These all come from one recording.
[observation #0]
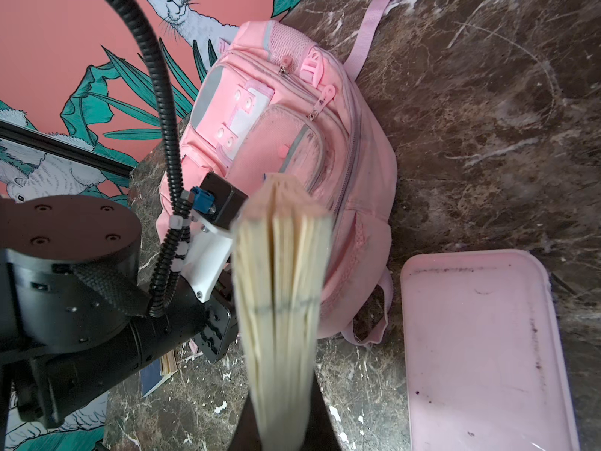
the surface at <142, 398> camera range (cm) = 49
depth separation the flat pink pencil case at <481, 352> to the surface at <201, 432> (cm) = 19
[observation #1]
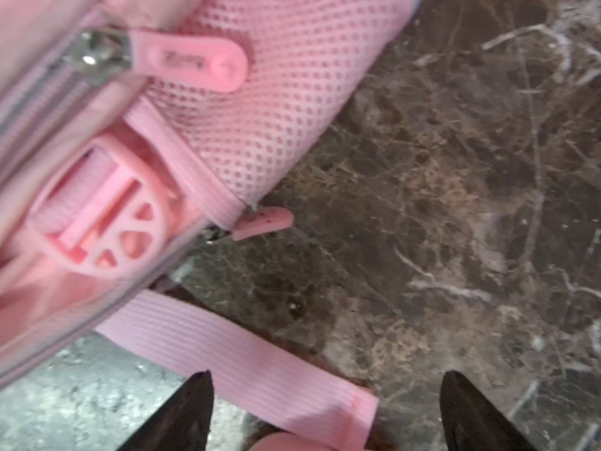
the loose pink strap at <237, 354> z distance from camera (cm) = 13
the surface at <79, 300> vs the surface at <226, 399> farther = surface at <226, 399>
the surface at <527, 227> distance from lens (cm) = 15
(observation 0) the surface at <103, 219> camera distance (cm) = 13
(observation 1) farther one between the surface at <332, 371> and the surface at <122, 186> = surface at <332, 371>
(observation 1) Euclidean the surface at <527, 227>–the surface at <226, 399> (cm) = 17
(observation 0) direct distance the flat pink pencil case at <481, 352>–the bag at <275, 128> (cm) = 28
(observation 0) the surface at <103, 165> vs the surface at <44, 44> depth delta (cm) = 30
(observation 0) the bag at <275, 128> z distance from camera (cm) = 32
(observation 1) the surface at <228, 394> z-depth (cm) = 13
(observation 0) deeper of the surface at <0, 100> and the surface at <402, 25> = surface at <0, 100>
